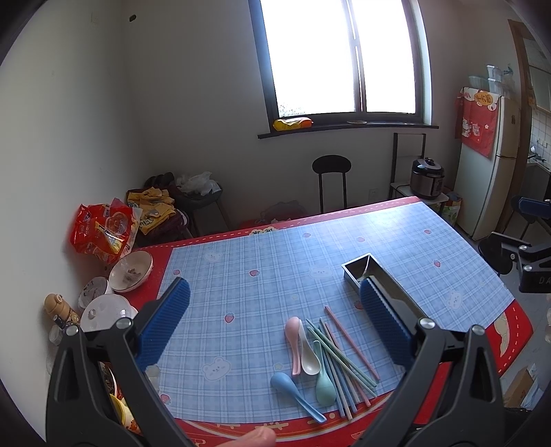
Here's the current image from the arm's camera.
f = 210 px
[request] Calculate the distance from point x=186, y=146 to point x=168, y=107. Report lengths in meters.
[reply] 0.298 m
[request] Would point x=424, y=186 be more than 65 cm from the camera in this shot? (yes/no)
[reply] yes
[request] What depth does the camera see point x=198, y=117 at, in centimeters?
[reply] 115.8 cm
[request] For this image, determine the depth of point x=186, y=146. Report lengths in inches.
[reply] 48.8 in
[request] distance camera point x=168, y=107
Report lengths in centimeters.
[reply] 108.4 cm
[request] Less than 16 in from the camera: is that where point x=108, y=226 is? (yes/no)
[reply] no
